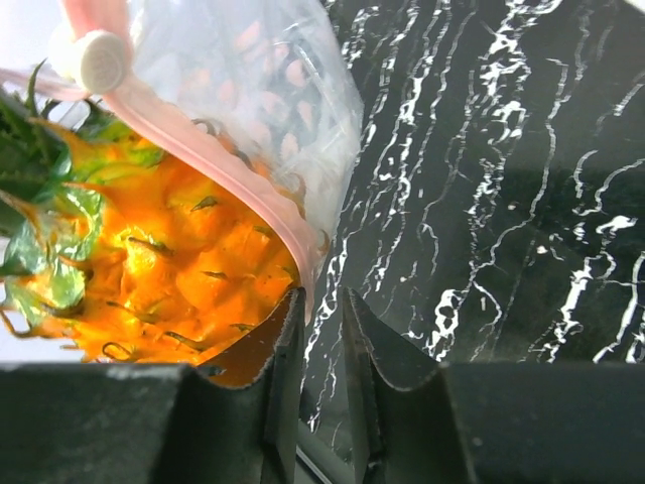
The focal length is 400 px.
Quick one: the spot at (630, 57) or the pineapple seen at (171, 263), which is farther out from the camera? Return JSON.
Answer: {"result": "spot at (630, 57)"}
which one is more distant the spot at (431, 27) or the pink zipper seen at (202, 151)
Return JSON.
Answer: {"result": "spot at (431, 27)"}
Need depth of the spot at (453, 20) from the camera. [cm] Return JSON.
Answer: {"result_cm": 46.7}
Tell me if the spot at (6, 372) is beyond 1.4 cm from the camera. Return JSON.
Answer: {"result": true}
The spot at (177, 167) from the pineapple seen at (171, 263), distance? [cm] Return JSON.
Answer: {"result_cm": 3.5}
Quick one: the spot at (177, 167) or the spot at (625, 250), which is farther out from the camera? Return JSON.
Answer: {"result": "spot at (625, 250)"}
If I'm looking through this camera, how far away is the spot at (131, 183)? [cm] Return JSON.
Answer: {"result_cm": 13.5}
